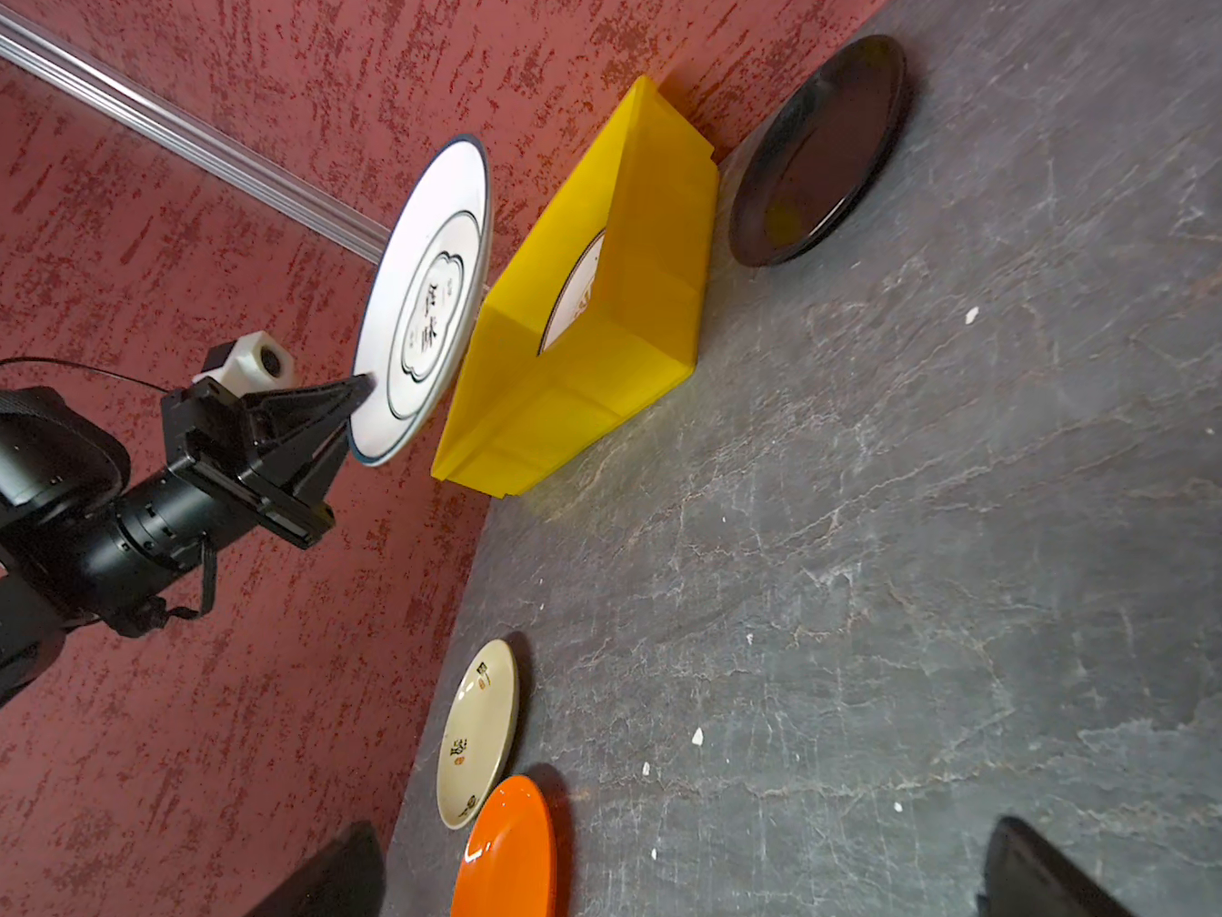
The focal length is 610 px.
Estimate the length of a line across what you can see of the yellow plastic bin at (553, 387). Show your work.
Actual span: about 39.7 cm
Edges: (484, 491), (711, 150)
Span in pixels = sqrt((711 - 484)^2 + (491 - 150)^2) = 410 px
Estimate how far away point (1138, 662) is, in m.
0.188
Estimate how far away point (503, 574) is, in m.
0.682
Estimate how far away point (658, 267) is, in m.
0.467
